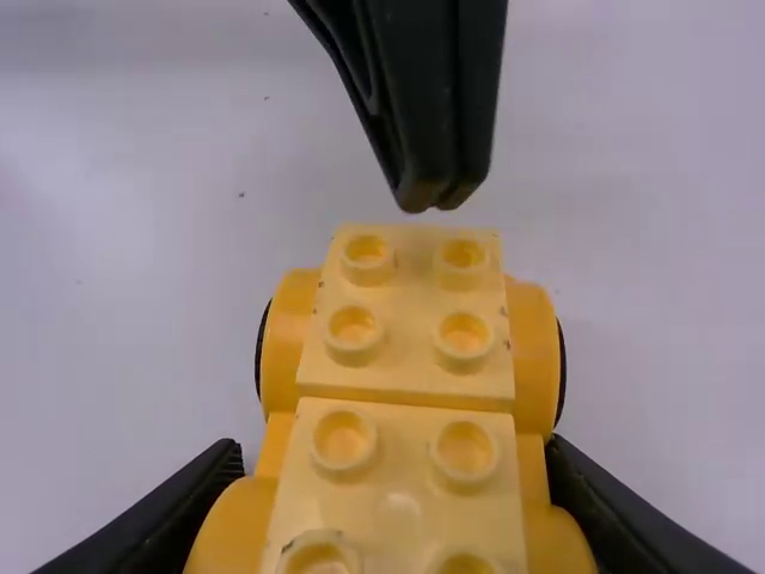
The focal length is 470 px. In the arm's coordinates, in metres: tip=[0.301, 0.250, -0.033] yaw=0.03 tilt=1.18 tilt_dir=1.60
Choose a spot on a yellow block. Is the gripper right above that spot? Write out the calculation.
Yellow block: at (391, 487)
Where the gripper would land: (387, 464)
Gap right in the image ≈ 0.002 m
Gap up in the image ≈ -0.015 m
Image right, in the arm's axes = (cos(yaw), sin(yaw)) = (cos(0.03), sin(0.03)) = (1.000, 0.030)
Image up, in the arm's axes = (-sin(yaw), cos(yaw)) = (-0.030, 1.000)
Move = gap right * image right + gap up * image up = 0.002 * (1.000, 0.030) + (-0.015) * (-0.030, 1.000) = (0.002, -0.015) m
Target = tip + move = (0.301, 0.250) + (0.002, -0.015) = (0.303, 0.235) m
Length of the move = sqrt(0.002^2 + (-0.015)^2) = 0.015 m
Lined up (within 0.02 m)? 0.015 < 0.02, so yes
